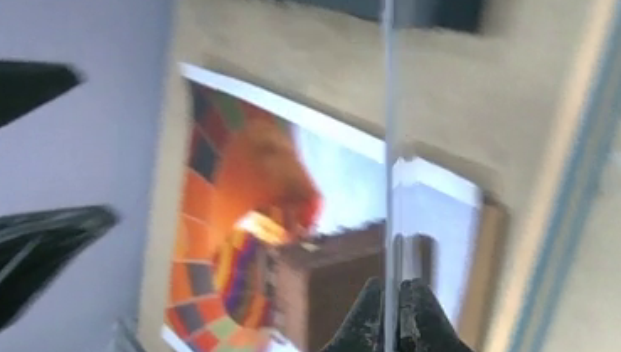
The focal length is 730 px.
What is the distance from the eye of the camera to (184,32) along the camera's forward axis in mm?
769

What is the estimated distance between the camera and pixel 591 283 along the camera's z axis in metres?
0.36

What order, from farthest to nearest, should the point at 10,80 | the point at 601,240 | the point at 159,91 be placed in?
the point at 159,91, the point at 10,80, the point at 601,240

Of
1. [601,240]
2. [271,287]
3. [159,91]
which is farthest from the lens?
[159,91]

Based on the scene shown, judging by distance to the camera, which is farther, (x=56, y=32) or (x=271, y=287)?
(x=56, y=32)

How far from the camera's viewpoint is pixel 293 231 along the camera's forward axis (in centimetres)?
59.3

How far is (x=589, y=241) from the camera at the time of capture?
1.200 feet

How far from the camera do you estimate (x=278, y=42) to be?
2.037 feet

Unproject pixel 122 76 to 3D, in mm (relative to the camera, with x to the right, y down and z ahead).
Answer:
(-201, -106, 833)

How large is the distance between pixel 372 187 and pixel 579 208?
168 mm

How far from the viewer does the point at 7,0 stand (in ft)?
2.48

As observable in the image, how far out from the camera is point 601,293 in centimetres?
36.0

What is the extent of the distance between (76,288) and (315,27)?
475 mm

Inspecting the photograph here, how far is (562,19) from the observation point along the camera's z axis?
1.259 ft

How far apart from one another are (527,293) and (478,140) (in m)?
0.10

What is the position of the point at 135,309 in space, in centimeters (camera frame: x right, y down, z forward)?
(-21.1, 16.4, 92.4)

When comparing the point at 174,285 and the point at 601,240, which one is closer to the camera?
the point at 601,240

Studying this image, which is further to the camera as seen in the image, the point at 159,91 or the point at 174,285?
the point at 159,91

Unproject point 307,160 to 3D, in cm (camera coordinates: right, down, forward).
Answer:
(-0.1, -1.1, 57.6)

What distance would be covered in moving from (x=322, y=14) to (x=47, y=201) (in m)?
0.42

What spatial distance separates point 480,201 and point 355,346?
34.0cm

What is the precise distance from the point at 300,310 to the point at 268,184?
4.36 inches

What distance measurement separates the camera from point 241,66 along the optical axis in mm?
672
